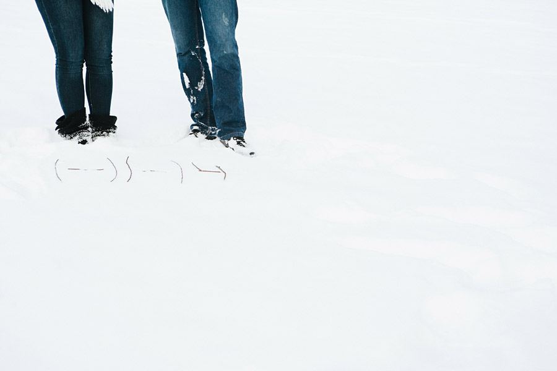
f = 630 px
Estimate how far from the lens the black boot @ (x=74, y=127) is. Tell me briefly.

About 3.20 metres.

